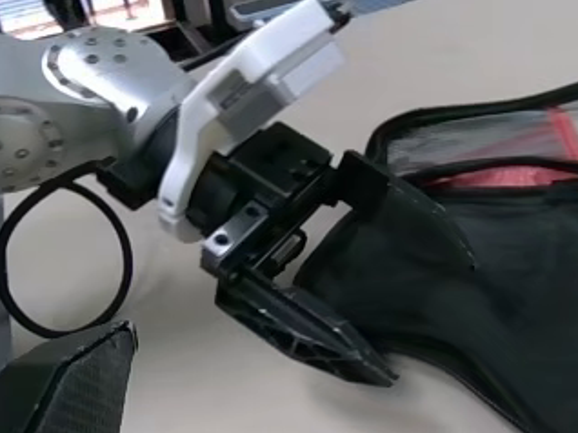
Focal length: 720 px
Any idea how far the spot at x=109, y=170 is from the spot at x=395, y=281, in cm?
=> Roughly 14.3 cm.
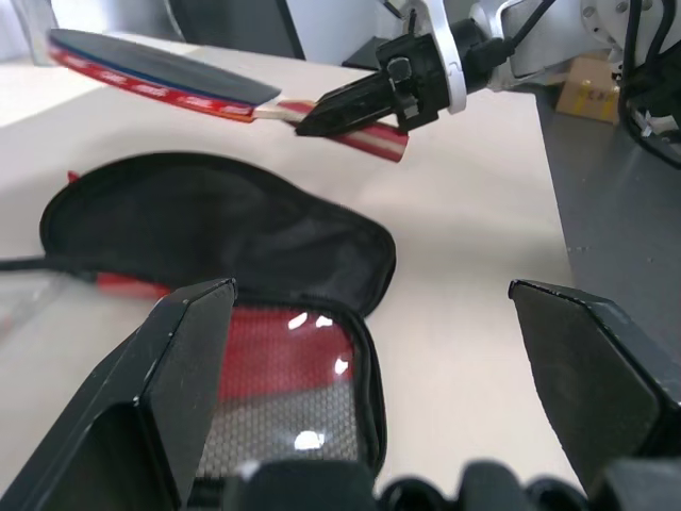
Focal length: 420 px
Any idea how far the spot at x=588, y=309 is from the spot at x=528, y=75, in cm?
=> Roughly 27.2 cm.
